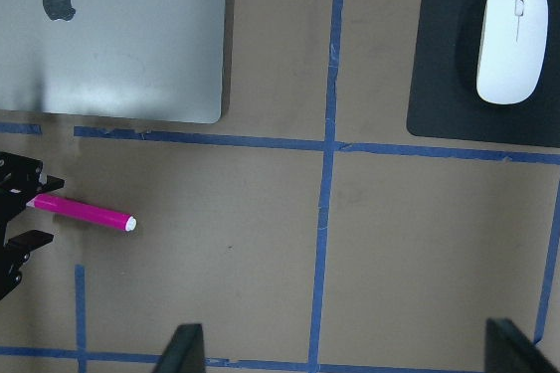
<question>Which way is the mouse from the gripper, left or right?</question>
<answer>Right.</answer>
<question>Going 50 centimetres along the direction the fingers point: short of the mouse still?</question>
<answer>no</answer>
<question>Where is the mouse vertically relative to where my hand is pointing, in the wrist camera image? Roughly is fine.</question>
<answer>It's 17 centimetres up.</answer>
